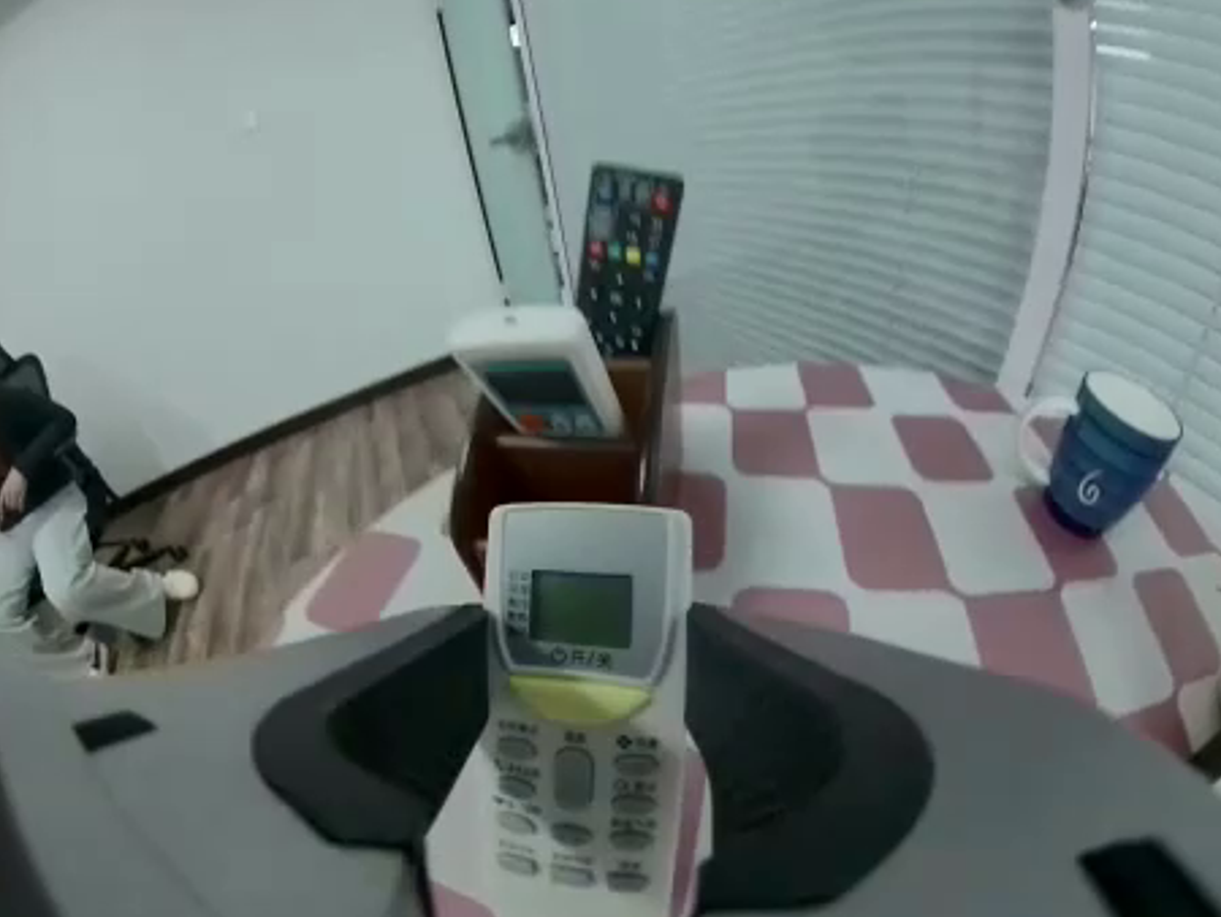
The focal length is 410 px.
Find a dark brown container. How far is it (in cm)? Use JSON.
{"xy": [508, 470], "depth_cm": 23.0}
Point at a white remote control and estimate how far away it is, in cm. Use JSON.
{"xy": [579, 712], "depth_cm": 8.3}
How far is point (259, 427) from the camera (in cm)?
186.2
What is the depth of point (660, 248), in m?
0.204
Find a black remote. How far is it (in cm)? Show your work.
Pixel: (630, 261)
Endpoints: (613, 357), (638, 169)
Span in pixels = sqrt((638 - 613)**2 + (357 - 169)**2) = 190 px
Real span ~ 10.4 cm
Distance = focal length * real span / span in pixels = 410 * 10.4 / 190 = 22.4 cm
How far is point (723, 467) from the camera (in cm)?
30.1
